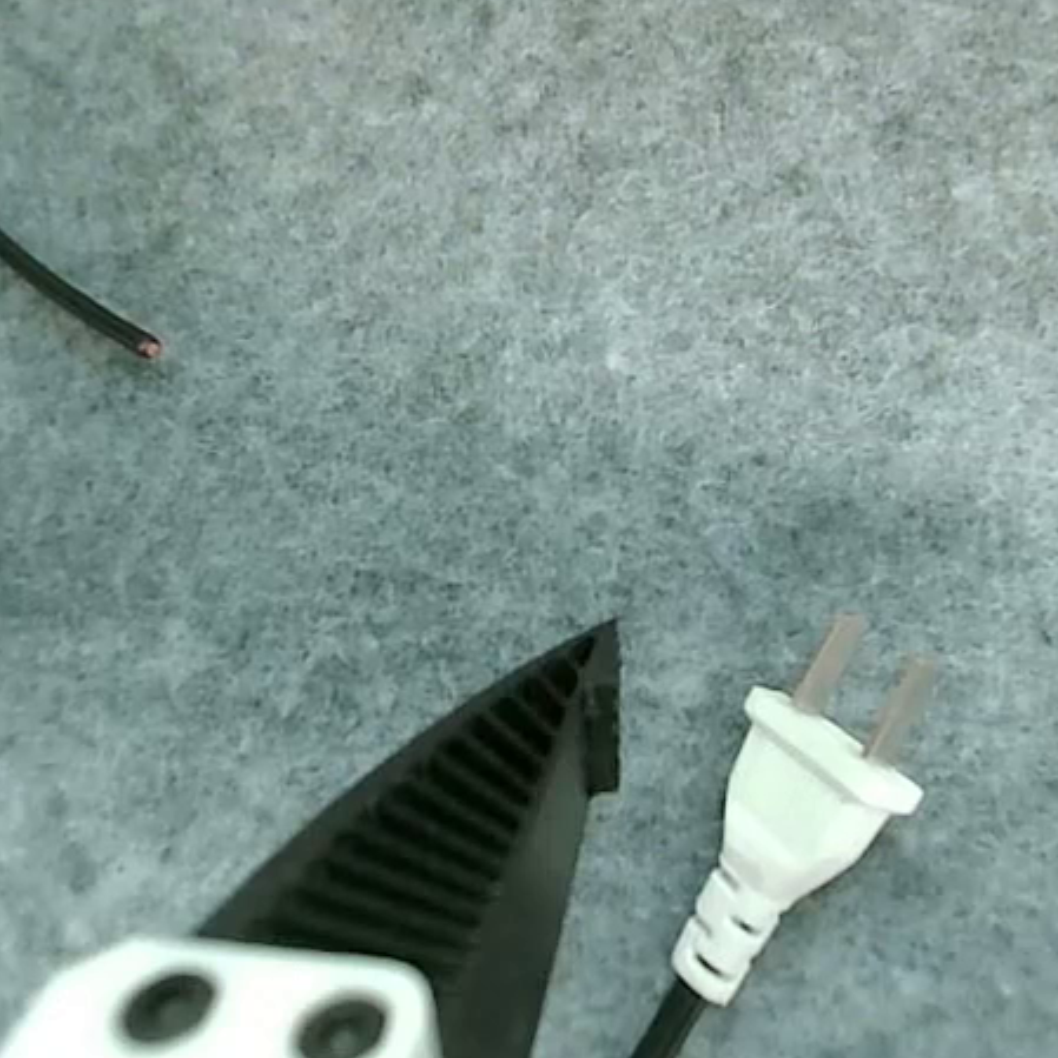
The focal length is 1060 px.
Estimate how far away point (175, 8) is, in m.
0.163
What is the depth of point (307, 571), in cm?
15.4
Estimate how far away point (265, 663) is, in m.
0.152
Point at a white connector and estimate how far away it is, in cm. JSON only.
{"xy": [814, 795], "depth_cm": 13.4}
